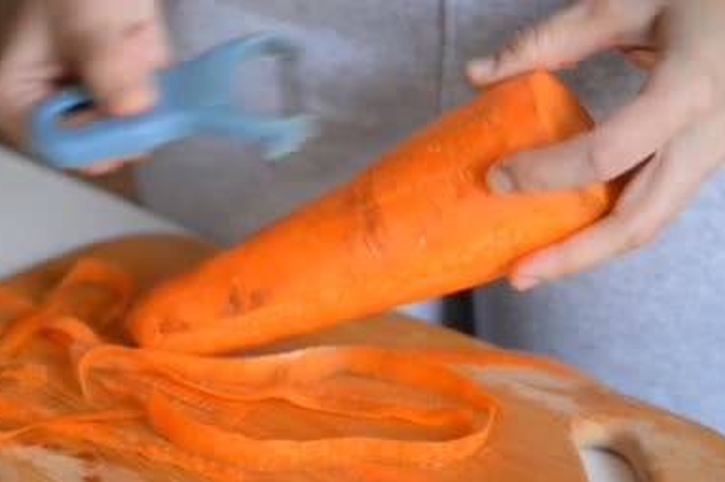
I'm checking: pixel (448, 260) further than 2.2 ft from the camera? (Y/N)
Y
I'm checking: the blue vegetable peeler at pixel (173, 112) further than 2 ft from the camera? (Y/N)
Y
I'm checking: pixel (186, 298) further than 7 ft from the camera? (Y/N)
N
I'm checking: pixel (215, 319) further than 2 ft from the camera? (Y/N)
Y
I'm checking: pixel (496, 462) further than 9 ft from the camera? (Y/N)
N
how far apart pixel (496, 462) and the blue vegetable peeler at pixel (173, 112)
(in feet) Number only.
0.7
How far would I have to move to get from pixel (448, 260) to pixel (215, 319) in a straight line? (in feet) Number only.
0.4
